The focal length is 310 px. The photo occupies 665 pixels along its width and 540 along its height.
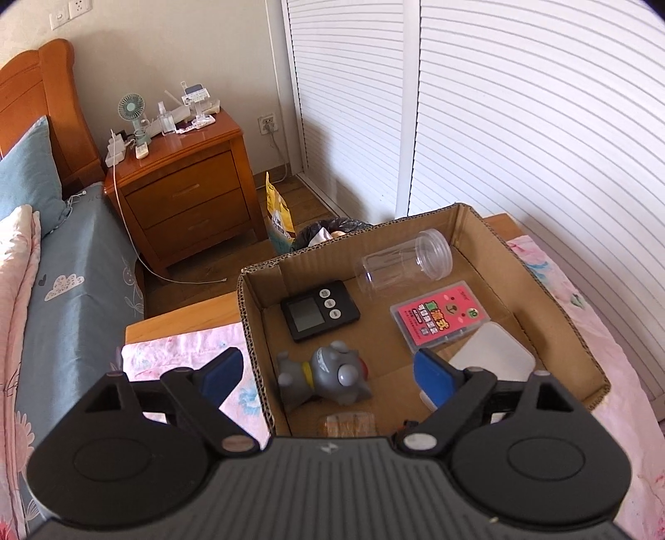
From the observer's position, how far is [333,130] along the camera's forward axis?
3.440ft

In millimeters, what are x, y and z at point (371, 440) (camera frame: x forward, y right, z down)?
(60, 9, 35)

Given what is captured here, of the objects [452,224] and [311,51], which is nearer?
[452,224]

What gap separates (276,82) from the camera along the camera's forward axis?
114.6cm

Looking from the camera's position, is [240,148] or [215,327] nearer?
[215,327]

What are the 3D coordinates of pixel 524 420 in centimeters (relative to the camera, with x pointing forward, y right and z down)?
(5.9, 4.8, 3.5)

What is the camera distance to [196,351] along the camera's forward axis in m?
0.306

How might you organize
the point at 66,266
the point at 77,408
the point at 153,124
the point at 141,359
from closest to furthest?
the point at 77,408
the point at 141,359
the point at 66,266
the point at 153,124

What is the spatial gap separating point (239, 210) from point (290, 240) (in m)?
0.276

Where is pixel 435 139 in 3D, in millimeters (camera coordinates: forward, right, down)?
(590, 228, -299)

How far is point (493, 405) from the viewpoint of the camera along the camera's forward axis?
81 mm

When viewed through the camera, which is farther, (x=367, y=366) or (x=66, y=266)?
(x=66, y=266)

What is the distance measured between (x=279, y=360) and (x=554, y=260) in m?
0.493

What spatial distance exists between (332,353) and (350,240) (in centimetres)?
11.4

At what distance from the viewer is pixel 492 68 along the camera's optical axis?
37.1 cm

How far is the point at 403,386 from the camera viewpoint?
9.83 inches

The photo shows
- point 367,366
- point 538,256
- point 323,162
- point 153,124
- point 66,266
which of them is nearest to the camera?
point 367,366

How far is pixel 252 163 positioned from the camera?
1370 mm

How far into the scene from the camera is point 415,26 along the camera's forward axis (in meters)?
0.448

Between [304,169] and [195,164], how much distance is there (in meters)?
0.712

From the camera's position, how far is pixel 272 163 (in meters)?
1.427

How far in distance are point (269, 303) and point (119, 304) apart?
0.579m

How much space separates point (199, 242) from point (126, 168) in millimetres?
395
